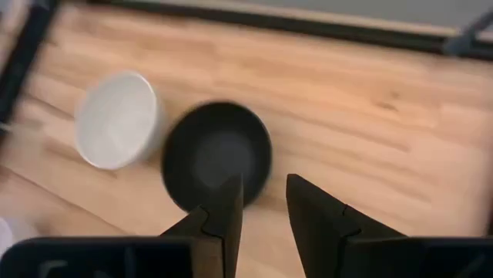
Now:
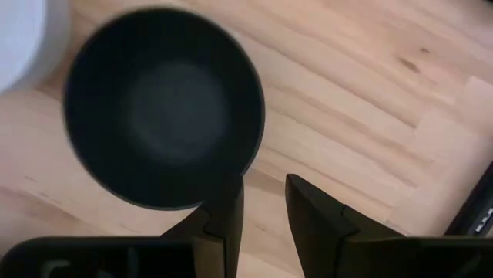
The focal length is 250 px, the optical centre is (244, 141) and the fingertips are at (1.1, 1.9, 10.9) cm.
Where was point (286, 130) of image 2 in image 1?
[303, 167]
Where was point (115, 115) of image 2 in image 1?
[188, 167]
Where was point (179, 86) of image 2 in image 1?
[225, 145]
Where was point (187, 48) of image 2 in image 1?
[229, 121]
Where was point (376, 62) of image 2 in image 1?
[359, 109]
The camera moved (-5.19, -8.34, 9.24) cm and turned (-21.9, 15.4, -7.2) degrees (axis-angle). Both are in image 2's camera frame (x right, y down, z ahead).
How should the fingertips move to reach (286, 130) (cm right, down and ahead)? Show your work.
Same point in image 1: (303, 167)
Lens distortion: small
Corrected for the turn = (303, 167) rotated by (21.9, -15.4, 7.2) degrees = (237, 73)
Disparity in y = 73 − 130 = -57 px
Pixels from centre = 73 − 141 = -68 px
Depth = (focal length × move down − pixels from centre × move ahead) ÷ disparity = (250 × (-8.34) − (-68) × 9.24) ÷ (-57) = (-2085 − (-628.32)) ÷ (-57) = -1456.68 ÷ (-57) = 25.6 cm
Right of the camera = (x − centre x) × depth ÷ focal length = (286 − 244) × 25.6 ÷ 250 = 4.3 cm
Down from the camera = (y − centre y) × depth ÷ focal length = (130 − 141) × 25.6 ÷ 250 = -1.1 cm
Offset = (right, down, depth) − fingertips = (4.3, -1.1, 25.6) − (1.1, 1.9, 10.9) = (3.2, -3.0, 14.7) cm
Between the fingers? no
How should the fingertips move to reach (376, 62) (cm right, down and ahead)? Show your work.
Same point in image 1: (359, 109)
Lens distortion: small
Corrected for the turn = (359, 109) rotated by (21.9, -15.4, 7.2) degrees = (302, 21)
Disparity in x = 302 − 376 = -74 px
Pixels from centre = 302 − 244 = 58 px
Depth = (focal length × move right − pixels from centre × move ahead) ÷ disparity = (250 × (-5.19) − 58 × 9.24) ÷ (-74) = (-1297.5 − 535.92) ÷ (-74) = -1833.42 ÷ (-74) = 24.8 cm
Right of the camera ≈ 13.2 cm
Down from the camera ≈ -7.9 cm
Offset = (right, down, depth) − fingertips = (13.2, -7.9, 24.8) − (1.1, 1.9, 10.9) = (12.1, -9.8, 13.9) cm
Between the fingers? no
